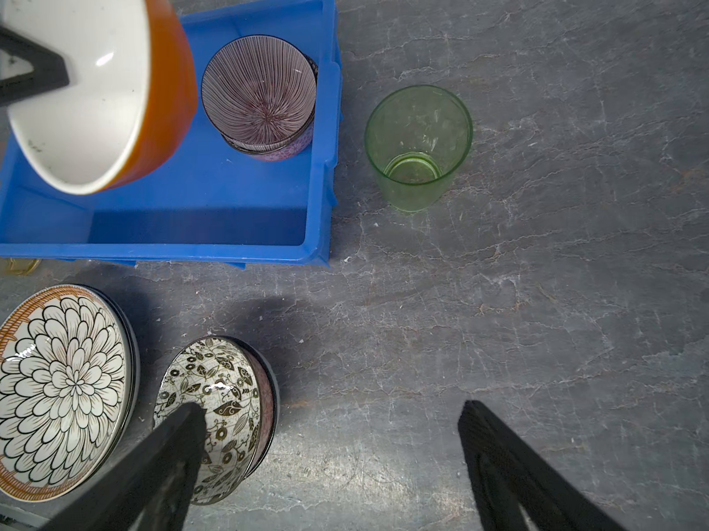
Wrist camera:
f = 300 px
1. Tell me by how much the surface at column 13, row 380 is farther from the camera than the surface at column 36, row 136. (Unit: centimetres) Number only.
17.6
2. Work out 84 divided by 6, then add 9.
23
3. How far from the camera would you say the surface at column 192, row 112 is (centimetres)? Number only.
15.2
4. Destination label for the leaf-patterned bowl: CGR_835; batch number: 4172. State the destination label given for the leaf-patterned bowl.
The destination label for the leaf-patterned bowl is CGR_835.
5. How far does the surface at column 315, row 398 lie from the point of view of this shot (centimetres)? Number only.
30.4
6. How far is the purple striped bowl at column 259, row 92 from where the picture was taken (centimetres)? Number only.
32.0
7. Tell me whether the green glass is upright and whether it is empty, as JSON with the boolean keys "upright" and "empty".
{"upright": true, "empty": true}
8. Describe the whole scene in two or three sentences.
A grey, marbled surface holds a blue plastic bin, a green glass and several patterned bowls. A bowl with thin radiating stripes is inside the bin, and an orange item with a white inside is over the bin's left side. Two dark gripper fingers reach in from the bottom edge.
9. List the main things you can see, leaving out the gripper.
Blue bin, patterned bowls, green glass, orange-and-white bowl-shaped item
